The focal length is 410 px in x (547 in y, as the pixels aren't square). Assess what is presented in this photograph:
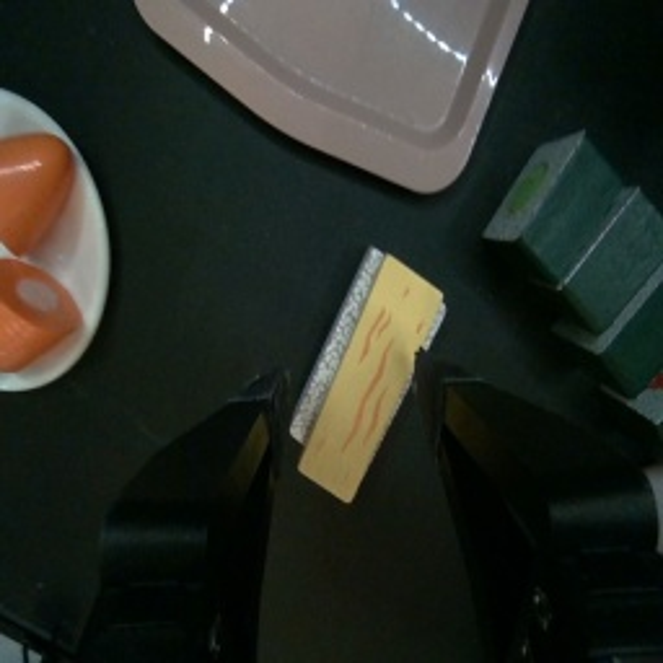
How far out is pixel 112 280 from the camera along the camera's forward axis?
0.178 metres

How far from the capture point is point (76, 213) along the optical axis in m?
0.163

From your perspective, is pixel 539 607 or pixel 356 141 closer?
pixel 539 607

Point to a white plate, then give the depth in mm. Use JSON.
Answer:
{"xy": [94, 278], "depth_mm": 166}

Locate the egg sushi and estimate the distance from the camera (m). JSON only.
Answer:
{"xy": [371, 407], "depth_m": 0.157}

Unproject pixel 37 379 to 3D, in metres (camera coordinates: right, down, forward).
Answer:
(-0.125, 0.016, 0.171)

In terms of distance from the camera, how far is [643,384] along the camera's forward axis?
0.149 meters

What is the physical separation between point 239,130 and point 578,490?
153 millimetres

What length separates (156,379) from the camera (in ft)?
0.601

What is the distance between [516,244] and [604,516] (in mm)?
88

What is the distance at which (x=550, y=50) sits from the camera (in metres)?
0.164

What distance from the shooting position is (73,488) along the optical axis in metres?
0.192

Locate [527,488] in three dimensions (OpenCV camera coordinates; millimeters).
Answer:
(37, 23, 77)

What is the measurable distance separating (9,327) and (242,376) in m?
0.087

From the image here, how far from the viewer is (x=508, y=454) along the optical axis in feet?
0.272

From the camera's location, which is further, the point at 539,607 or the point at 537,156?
the point at 537,156

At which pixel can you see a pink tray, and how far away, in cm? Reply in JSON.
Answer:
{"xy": [337, 78], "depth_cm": 16.4}

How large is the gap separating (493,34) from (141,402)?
0.619 feet

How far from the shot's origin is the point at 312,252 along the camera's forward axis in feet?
0.573

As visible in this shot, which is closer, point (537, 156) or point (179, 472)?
point (179, 472)
